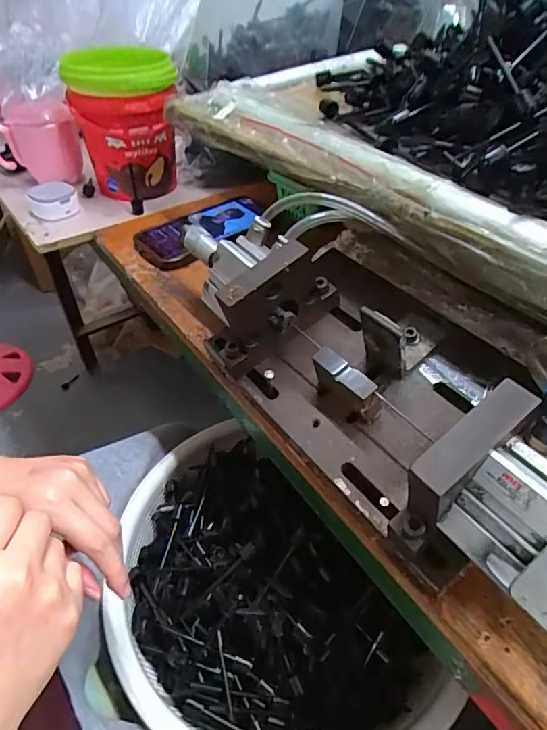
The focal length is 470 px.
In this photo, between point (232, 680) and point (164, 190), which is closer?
point (232, 680)

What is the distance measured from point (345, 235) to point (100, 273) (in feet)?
4.16

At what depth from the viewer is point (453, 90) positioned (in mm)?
356

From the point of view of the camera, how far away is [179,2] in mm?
667

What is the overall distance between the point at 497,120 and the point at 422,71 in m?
0.10

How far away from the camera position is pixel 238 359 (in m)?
0.36

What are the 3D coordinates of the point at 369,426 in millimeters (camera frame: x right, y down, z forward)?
(64, 41, 315)

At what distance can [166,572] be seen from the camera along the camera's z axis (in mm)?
450

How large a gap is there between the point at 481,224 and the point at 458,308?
0.310 ft

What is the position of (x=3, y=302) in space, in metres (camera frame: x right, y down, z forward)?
(-1.044, -0.242, 1.832)

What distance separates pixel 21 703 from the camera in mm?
222

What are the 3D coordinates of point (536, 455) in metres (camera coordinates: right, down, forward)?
(0.126, 0.043, 0.227)

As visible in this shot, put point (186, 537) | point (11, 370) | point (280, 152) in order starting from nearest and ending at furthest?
point (280, 152) → point (186, 537) → point (11, 370)

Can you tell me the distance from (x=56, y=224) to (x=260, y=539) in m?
0.45

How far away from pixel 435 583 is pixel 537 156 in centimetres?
26.5

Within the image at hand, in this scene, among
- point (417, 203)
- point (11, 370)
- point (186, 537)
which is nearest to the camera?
point (417, 203)

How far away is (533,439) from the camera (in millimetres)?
228

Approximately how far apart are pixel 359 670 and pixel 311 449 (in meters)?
0.23

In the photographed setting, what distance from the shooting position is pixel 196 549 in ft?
1.52

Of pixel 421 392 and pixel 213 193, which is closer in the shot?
pixel 421 392

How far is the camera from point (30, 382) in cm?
139.6

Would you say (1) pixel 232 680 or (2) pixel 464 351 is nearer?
(2) pixel 464 351

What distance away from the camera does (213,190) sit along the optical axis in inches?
26.13
